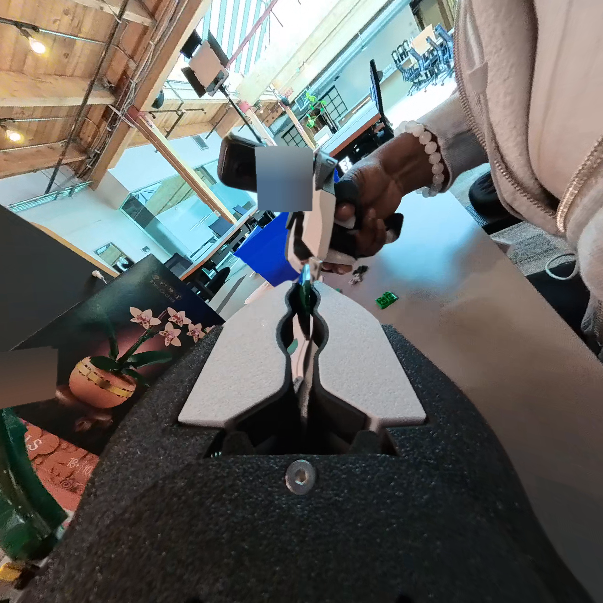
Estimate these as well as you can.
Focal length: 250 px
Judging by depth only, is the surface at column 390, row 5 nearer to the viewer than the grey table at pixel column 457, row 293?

No

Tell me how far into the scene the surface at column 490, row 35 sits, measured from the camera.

Around 13.6 cm

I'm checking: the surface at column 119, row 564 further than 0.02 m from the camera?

Yes

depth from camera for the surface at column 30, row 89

Around 286.7 cm

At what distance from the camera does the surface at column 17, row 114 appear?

Around 317.8 cm

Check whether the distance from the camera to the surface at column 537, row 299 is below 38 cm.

Yes

